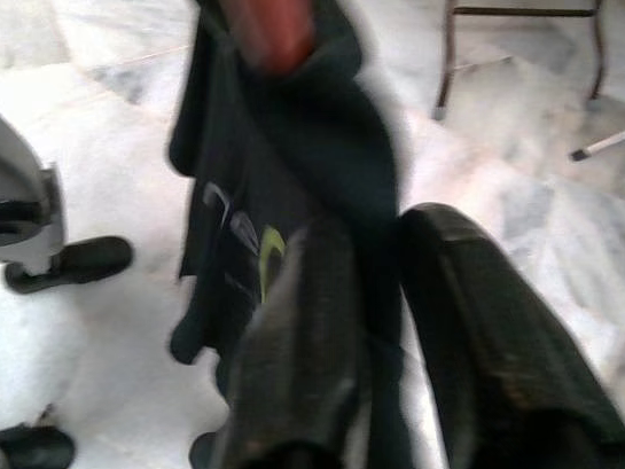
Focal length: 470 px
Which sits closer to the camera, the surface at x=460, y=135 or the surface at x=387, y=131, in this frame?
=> The surface at x=387, y=131.
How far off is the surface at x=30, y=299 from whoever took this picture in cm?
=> 70.1 cm.
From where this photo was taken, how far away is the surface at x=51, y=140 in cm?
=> 79.7 cm.
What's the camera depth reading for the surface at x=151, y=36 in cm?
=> 90.8 cm.
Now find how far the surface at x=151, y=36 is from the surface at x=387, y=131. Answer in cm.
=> 95.8 cm.
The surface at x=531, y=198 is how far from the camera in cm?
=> 100.6 cm.
